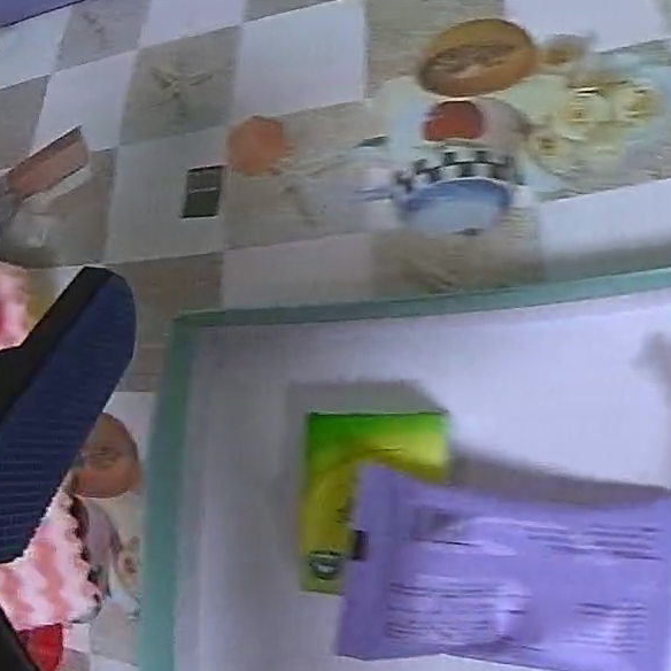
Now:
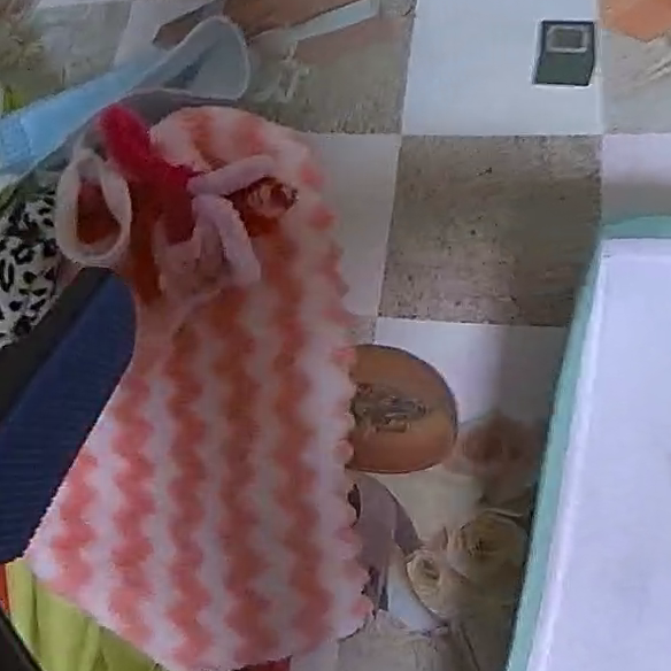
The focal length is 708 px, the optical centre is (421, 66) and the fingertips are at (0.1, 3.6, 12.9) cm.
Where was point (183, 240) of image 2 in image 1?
out of view
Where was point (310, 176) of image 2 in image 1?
[18, 296]
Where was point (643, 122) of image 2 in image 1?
[252, 238]
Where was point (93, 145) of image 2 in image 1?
out of view
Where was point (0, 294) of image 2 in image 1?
out of view
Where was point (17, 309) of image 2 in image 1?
out of view
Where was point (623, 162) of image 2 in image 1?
[236, 271]
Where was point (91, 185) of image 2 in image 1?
out of view
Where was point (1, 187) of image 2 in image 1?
out of view
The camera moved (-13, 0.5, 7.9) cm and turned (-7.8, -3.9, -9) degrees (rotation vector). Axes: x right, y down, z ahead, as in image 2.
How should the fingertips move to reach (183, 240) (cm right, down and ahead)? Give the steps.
Match in image 1: out of view, so can't triangulate
Estimated depth ≈ 15.7 cm
Right of the camera ≈ -5.6 cm
Down from the camera ≈ 4.1 cm
Offset = (right, down, depth) - fingertips = (-5.6, 4.1, 15.7) - (0.1, 3.6, 12.9) = (-5.7, 0.5, 2.8) cm
Between the fingers? no
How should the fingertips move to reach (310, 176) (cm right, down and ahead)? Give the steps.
Match in image 1: (18, 296)
Lens distortion: too large to triangulate
Estimated depth ≈ 18.9 cm
Right of the camera = (x - centre x) · depth / focal length = (310 - 421) · 18.9 / 708 = -3.0 cm
Down from the camera = (y - centre y) · depth / focal length = (176 - 66) · 18.9 / 708 = 2.9 cm
Offset = (right, down, depth) - fingertips = (-3.0, 2.9, 18.9) - (0.1, 3.6, 12.9) = (-3.1, -0.7, 6.0) cm
Between the fingers? no
